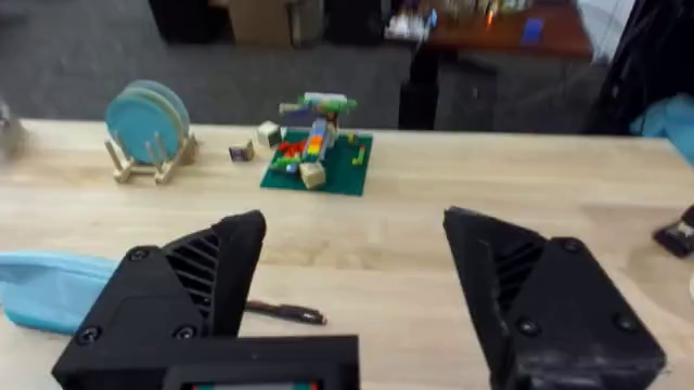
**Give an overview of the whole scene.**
A light wooden table holds round plates standing in a wooden rack, a green baseplate with colorful toy bricks, small blocks, a dark pen and a light blue item at the left edge. Two black gripper fingers reach in from the bottom of the view. Behind the table are a gray floor and a darker brown table with assorted items on it.

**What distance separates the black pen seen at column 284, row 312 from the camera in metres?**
0.45 m

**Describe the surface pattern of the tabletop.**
Light wood grain

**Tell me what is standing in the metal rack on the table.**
The rack looks wooden rather than metal, and it holds round plates.

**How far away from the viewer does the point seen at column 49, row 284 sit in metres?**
0.41 m

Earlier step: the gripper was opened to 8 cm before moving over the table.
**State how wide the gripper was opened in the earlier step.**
The gripper was opened to 8 cm.

